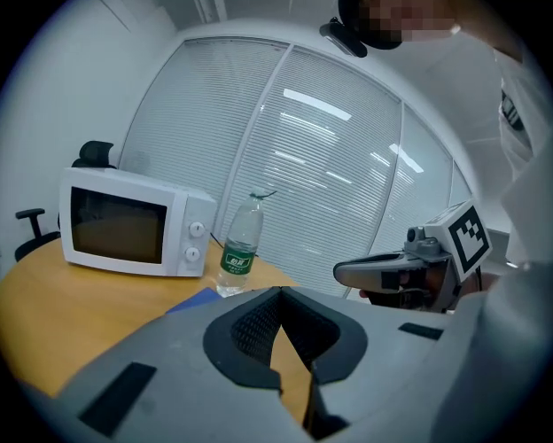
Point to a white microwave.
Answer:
[132, 231]

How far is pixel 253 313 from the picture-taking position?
65 millimetres

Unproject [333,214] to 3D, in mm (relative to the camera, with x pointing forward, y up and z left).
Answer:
(844, 44, -377)

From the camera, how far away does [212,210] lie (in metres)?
0.34

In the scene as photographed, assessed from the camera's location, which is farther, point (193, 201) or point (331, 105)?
point (331, 105)

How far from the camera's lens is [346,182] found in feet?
2.66

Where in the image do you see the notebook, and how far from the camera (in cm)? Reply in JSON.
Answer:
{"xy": [194, 301], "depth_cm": 28.6}

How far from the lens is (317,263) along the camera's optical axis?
892 mm

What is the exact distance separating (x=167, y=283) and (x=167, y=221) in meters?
0.18

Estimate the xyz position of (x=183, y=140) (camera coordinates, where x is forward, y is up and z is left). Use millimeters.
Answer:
(705, 542, 622)

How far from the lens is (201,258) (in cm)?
35.8

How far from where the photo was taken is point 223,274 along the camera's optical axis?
0.34 m

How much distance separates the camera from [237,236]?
0.33 metres

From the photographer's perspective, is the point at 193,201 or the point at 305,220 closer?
the point at 193,201

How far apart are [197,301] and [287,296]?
0.33 metres

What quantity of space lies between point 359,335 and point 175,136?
116.6cm

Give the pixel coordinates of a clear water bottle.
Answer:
[240,249]

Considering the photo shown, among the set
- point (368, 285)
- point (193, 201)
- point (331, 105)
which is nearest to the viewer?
point (368, 285)

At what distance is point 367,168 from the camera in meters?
0.80

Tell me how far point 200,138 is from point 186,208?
70.2 centimetres
